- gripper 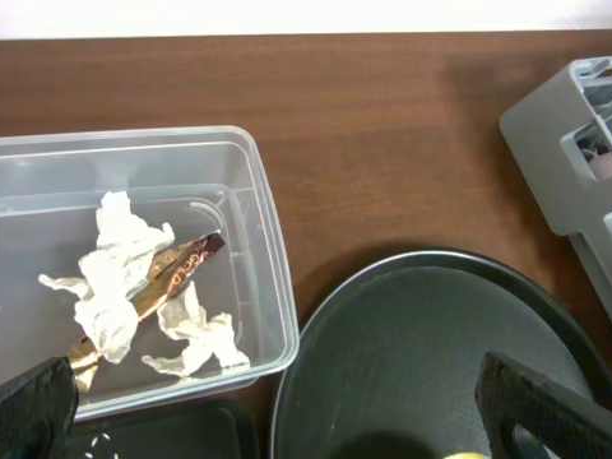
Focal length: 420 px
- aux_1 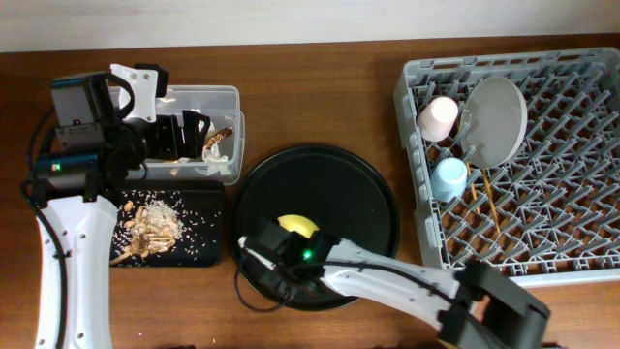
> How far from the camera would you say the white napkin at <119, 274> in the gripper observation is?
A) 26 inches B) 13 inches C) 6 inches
B) 13 inches
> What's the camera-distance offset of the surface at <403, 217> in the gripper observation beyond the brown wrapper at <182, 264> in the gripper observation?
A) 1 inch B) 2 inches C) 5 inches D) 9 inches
C) 5 inches
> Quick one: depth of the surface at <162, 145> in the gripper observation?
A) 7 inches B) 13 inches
B) 13 inches
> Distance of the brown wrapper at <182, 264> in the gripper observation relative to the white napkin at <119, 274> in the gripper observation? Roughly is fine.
2 inches.
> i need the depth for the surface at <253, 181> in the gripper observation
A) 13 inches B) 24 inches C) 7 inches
A) 13 inches
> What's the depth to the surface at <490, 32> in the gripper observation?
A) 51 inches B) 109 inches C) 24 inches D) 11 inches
C) 24 inches
